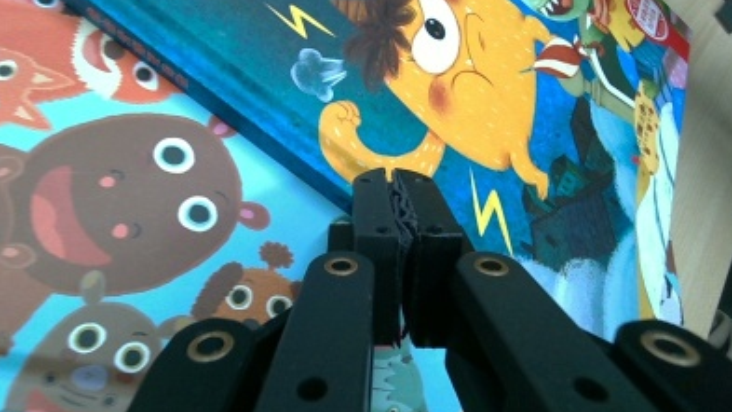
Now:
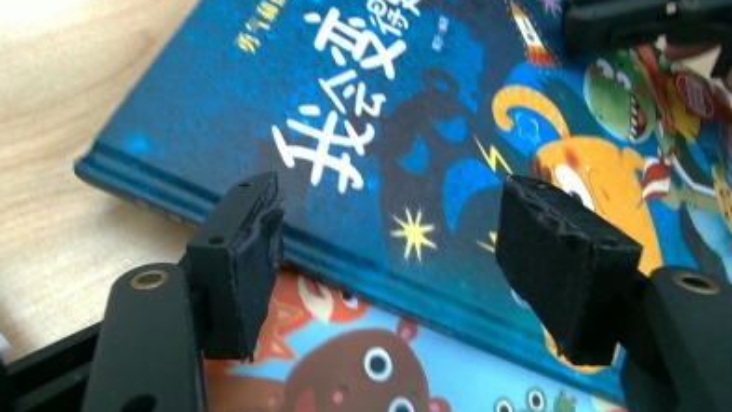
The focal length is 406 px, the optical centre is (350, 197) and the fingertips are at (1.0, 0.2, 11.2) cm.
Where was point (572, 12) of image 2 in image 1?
out of view
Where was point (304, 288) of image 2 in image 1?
[81, 56]
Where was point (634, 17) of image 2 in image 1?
out of view
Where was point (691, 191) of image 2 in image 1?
[603, 89]
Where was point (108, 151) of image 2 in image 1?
out of view
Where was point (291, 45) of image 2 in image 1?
out of view
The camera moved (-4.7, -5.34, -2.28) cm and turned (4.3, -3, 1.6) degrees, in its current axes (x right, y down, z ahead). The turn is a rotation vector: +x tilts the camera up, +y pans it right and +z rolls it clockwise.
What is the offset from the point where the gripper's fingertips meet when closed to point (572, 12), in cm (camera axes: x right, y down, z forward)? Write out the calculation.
Same point in image 1: out of view, so can't triangulate
Depth ≈ 19.6 cm
Right of the camera ≈ 10.9 cm
Down from the camera ≈ -9.1 cm
Offset = (right, down, depth) − fingertips = (10.9, -9.1, 19.6) − (1.0, 0.2, 11.2) = (9.9, -9.3, 8.4) cm
Between the fingers? no
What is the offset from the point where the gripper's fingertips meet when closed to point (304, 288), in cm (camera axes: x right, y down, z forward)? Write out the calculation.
Same point in image 1: (81, 56)
Lens distortion: small
Without the rotation = (81, 56) rotated by (-4.3, 3, -1.6) degrees = (113, 100)
Disparity in x = 113 − 304 = -191 px
Pixels from centre = 113 − 350 = -237 px
Depth = (focal length × move right − pixels from centre × move ahead) ÷ disparity = (406 × (-4.7) − (-237) × (-2.28)) ÷ (-191) = (-1908.2 − 540.36) ÷ (-191) = -2448.56 ÷ (-191) = 12.8 cm
Right of the camera = (x − centre x) × depth ÷ focal length = (304 − 350) × 12.8 ÷ 406 = -1.5 cm
Down from the camera = (y − centre y) × depth ÷ focal length = (288 − 197) × 12.8 ÷ 406 = 2.9 cm
Offset = (right, down, depth) − fingertips = (-1.5, 2.9, 12.8) − (1.0, 0.2, 11.2) = (-2.5, 2.7, 1.6) cm
Between the fingers? no
